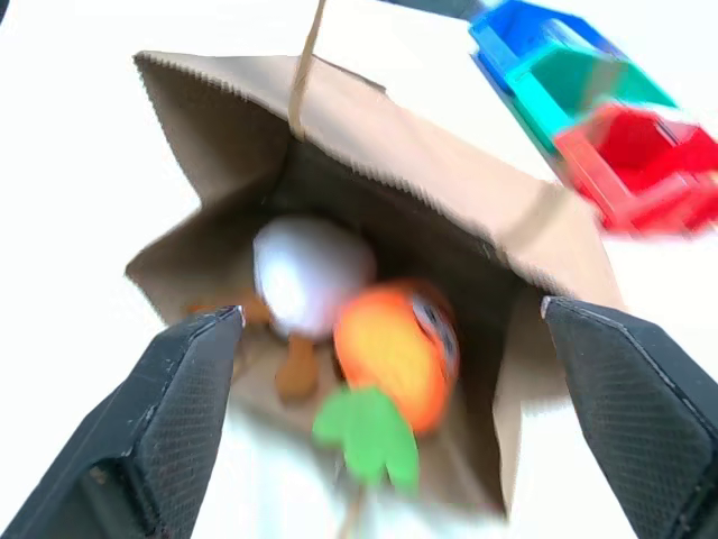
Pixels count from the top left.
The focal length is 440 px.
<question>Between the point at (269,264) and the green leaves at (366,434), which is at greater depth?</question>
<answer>The point at (269,264).</answer>
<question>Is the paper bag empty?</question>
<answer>No, it has things inside.</answer>
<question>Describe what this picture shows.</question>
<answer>An open brown paper bag with colorful toys inside lies on a white surface between two dark gripper fingers, with blue, green and red bins behind it.</answer>
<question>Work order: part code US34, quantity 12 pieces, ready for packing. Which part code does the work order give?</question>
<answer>The work order gives part code US34.</answer>
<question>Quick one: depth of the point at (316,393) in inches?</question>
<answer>7.9 in.</answer>
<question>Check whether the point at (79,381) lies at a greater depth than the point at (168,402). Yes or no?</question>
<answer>Yes.</answer>
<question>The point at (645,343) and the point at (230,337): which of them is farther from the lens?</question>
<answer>The point at (230,337).</answer>
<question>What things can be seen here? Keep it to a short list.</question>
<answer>paper bag, toys inside it, three colored bins, gripper fingers</answer>
